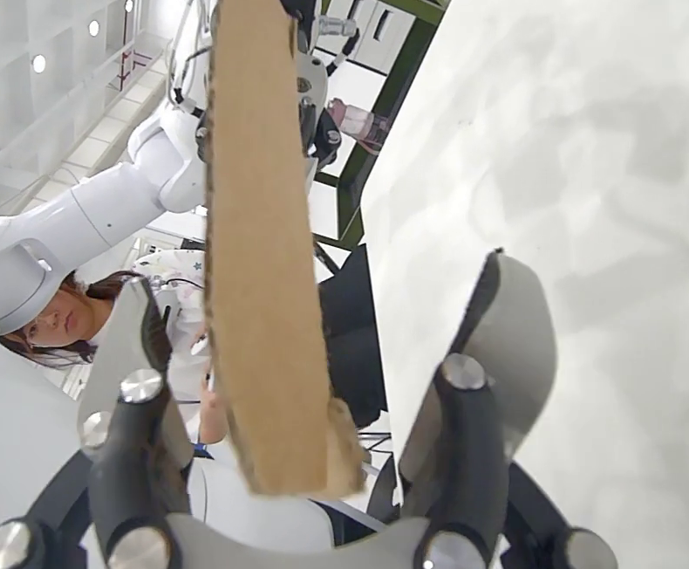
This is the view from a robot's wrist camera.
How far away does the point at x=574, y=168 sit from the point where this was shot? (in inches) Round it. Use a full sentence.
The point at x=574, y=168 sits 11in from the camera.
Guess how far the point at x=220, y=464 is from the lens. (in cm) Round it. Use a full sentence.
The range from the camera to the point at x=220, y=464 is 51cm.
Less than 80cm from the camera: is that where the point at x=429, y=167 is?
yes
